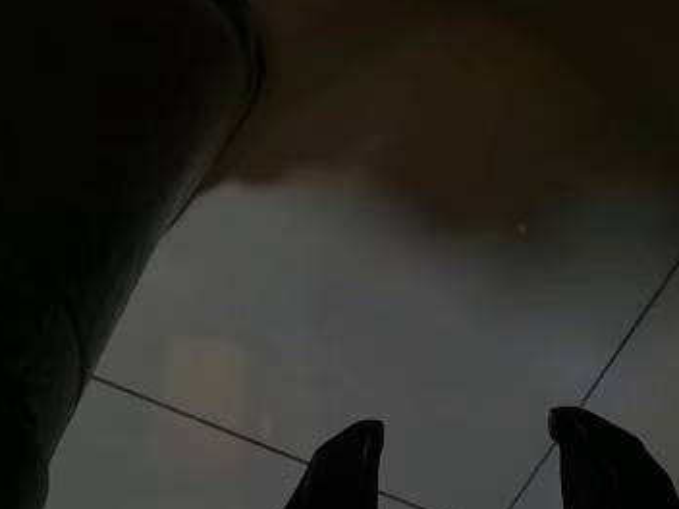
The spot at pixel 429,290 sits 61 centimeters from the camera.
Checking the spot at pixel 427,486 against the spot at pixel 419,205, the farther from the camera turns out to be the spot at pixel 427,486.
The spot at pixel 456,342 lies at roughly 62 centimeters from the camera.
